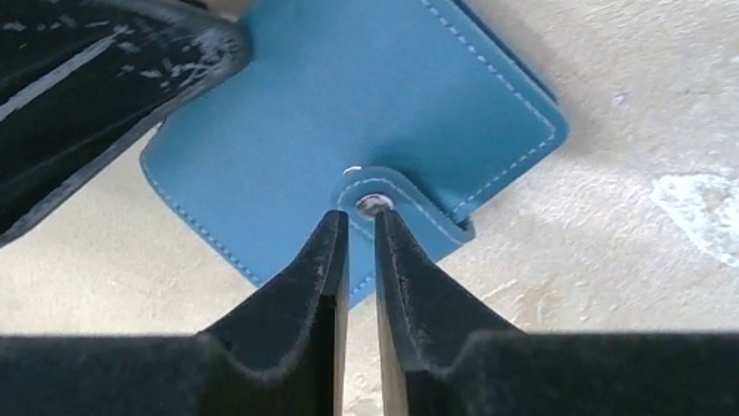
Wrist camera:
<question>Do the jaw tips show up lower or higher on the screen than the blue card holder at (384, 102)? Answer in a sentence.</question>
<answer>The jaw tips are lower in the image.</answer>
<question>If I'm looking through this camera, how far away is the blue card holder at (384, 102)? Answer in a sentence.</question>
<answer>Its depth is about 0.161 m.</answer>
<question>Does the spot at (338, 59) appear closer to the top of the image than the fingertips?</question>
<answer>Yes.</answer>
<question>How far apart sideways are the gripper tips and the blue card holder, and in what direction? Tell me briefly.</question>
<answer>Approximately 0.006 m right.</answer>
